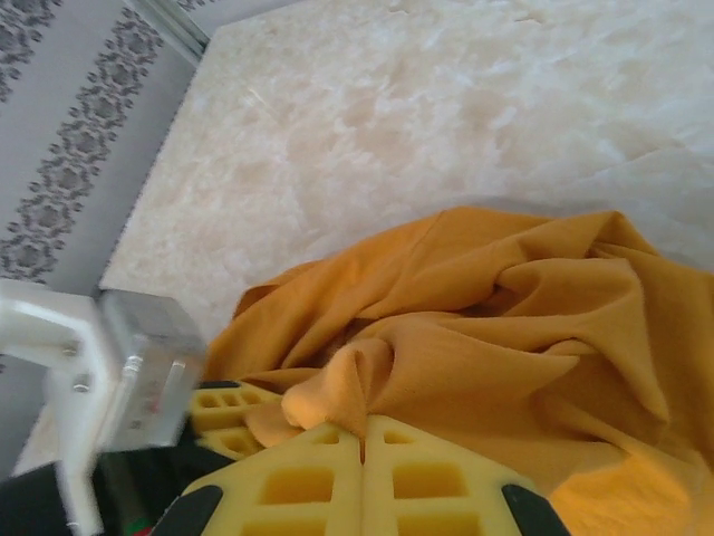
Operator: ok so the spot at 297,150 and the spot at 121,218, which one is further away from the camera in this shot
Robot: the spot at 121,218
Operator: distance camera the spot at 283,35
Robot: 58.5cm
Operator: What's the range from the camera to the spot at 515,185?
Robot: 33.6cm
